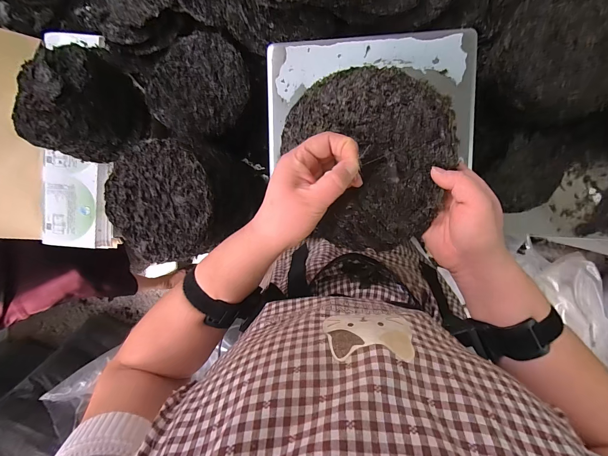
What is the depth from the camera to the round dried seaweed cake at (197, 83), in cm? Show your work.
Edge pixels: (144, 89), (249, 88)
Real span parallel to the image plane ≈ 20.5 cm
Span in the image = √((249 − 144)² + (89 − 88)²) = 105 px
Focal length ≈ 290 px
Distance from the camera = focal length × real span / span in the image = 290 × 20.5 / 105 = 56.6 cm
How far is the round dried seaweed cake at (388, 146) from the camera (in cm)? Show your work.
Edge pixels: (368, 65), (368, 248)
Real span parallel to the image plane ≈ 20.9 cm
Span in the image = 248 − 65 = 183 px
Distance from the camera = focal length × real span / span in the image = 290 × 20.9 / 183 = 33.1 cm
